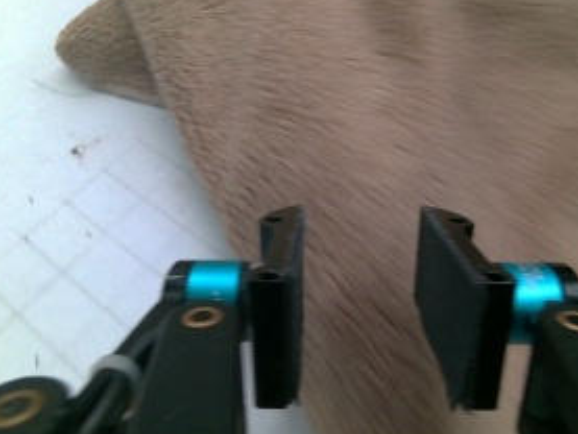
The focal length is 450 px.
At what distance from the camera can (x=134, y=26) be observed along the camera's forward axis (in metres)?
0.208

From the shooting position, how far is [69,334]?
0.155 m

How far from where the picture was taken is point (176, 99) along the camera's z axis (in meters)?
0.194

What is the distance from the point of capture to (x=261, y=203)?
0.170 m

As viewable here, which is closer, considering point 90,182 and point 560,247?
point 560,247

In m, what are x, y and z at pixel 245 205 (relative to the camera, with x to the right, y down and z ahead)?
(-0.016, -0.004, 0.170)

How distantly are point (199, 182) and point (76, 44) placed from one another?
0.315 feet

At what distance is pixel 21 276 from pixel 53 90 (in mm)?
96

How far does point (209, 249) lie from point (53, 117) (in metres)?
0.103

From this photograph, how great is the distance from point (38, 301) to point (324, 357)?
103 mm

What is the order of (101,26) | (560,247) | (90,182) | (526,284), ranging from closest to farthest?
(526,284), (560,247), (90,182), (101,26)

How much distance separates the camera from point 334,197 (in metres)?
0.168

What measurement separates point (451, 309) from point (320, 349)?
5.9cm

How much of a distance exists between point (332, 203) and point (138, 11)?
0.418 feet

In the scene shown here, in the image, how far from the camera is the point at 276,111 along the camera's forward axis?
188mm

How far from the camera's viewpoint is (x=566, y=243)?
15.8 cm

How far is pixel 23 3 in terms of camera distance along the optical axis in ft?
0.846

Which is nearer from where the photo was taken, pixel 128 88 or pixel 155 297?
pixel 155 297

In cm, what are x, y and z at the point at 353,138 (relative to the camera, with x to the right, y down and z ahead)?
(2.6, -3.1, 18.0)

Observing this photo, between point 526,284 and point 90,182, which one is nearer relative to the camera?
point 526,284

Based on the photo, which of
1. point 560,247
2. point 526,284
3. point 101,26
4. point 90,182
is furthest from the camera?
point 101,26

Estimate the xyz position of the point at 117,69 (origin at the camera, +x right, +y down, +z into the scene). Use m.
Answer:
(-0.078, -0.068, 0.214)

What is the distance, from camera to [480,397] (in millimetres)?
75
